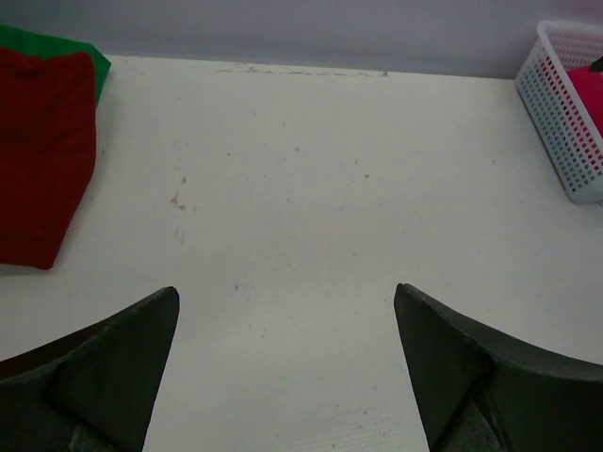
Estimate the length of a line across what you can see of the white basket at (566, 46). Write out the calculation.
Actual size ≈ 27.4 cm
Edges: (559, 21), (559, 175)
Size in the image = 175 - 21 = 154 px
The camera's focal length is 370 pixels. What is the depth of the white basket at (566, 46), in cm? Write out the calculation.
Depth = focal length · actual size / size in the image = 370 · 27.4 / 154 = 65.8 cm
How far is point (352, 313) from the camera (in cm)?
45.4
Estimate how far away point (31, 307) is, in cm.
36.9
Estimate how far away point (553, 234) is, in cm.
59.3
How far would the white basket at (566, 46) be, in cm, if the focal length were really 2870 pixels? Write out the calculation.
Depth = focal length · actual size / size in the image = 2870 · 27.4 / 154 = 510.6 cm
